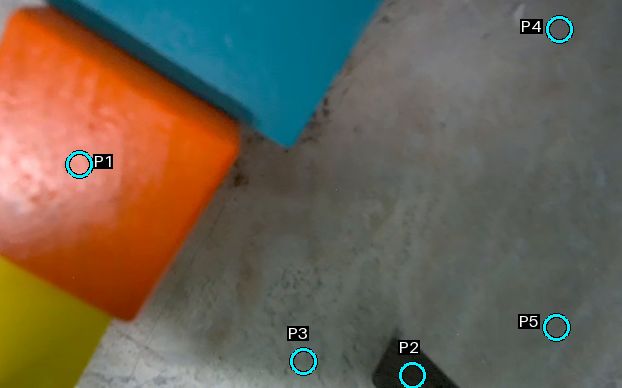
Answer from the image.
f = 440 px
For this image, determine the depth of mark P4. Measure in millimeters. ~89 millimeters
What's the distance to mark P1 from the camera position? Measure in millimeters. ~51 millimeters
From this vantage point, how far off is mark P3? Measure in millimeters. ~103 millimeters
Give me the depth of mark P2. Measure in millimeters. ~95 millimeters
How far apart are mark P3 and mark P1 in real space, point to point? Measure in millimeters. ~69 millimeters
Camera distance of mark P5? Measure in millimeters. ~112 millimeters
